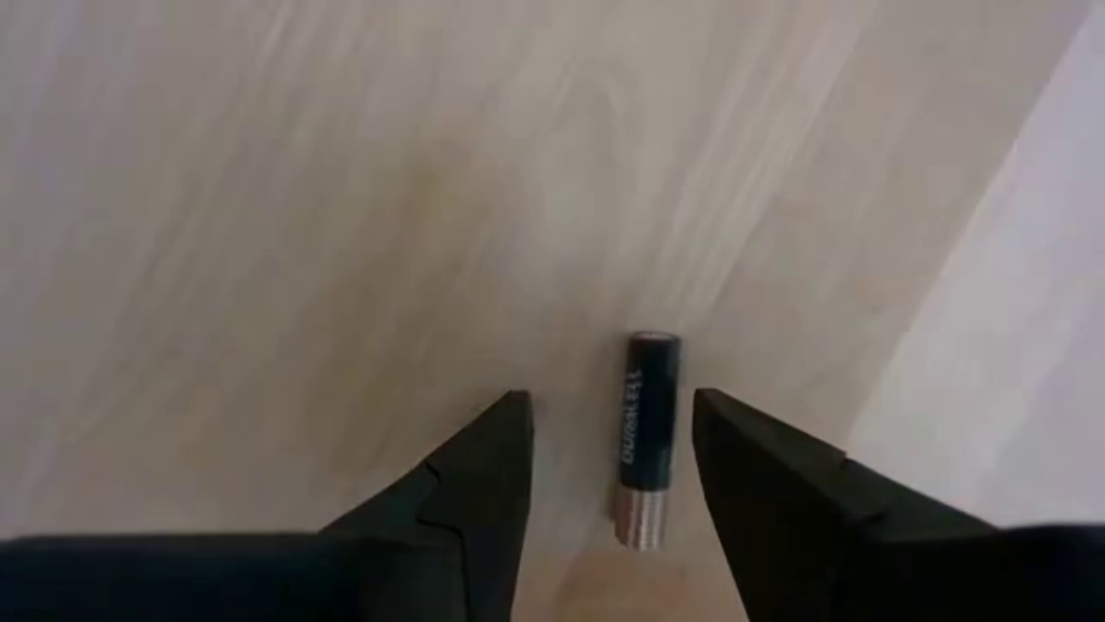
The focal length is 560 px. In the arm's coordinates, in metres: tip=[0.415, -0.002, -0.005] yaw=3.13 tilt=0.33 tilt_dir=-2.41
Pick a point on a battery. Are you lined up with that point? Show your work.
Battery: pixel (653, 348)
Where the gripper would land: (611, 408)
Offset right in the image ≈ 0.004 m
Offset up in the image ≈ 0.014 m
Image right, in the arm's axes = (cos(yaw), sin(yaw)) = (cos(3.13), sin(3.13)) = (-1.000, 0.012)
Image up, in the arm's axes = (-sin(yaw), cos(yaw)) = (-0.012, -1.000)
Move = offset right · image right + offset up · image up = 0.004 · (-1.000, 0.012) + 0.014 · (-0.012, -1.000) = (-0.004, -0.014) m
Target = tip + move = (0.415, -0.002) + (-0.004, -0.014) = (0.411, -0.016) m
Length of the move = √((-0.004)² + (-0.014)²) = 0.015 m
Lined up (within 0.02 m)? 0.015 < 0.02, so yes
